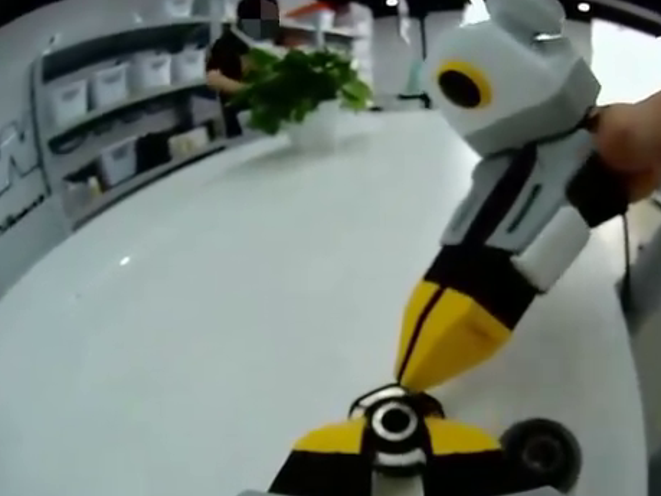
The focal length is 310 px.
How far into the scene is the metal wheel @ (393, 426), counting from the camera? 4.5 inches or so.
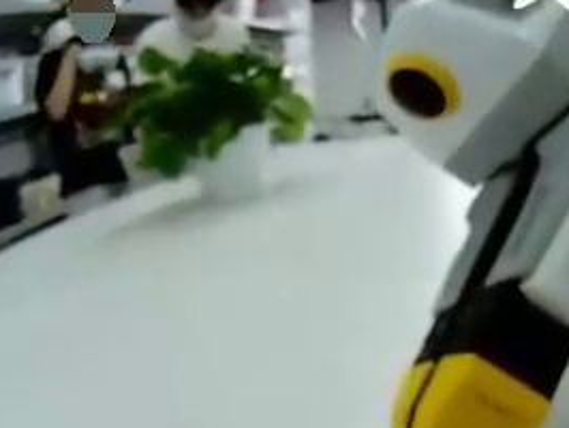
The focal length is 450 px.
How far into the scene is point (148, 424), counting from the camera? 8.5 inches or so.
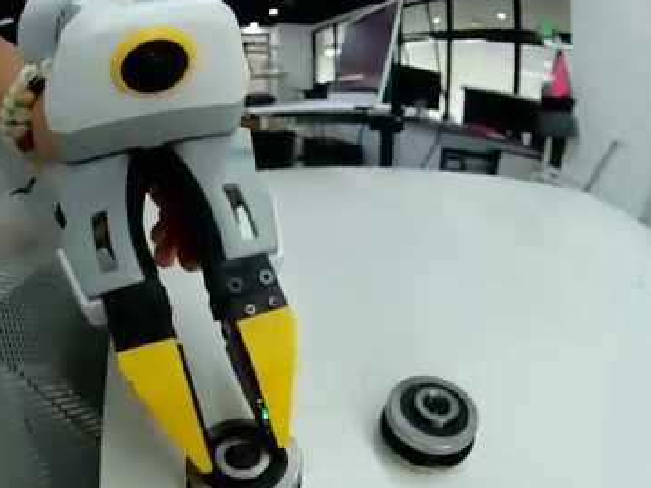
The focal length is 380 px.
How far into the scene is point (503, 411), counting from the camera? 6.7 inches or so.
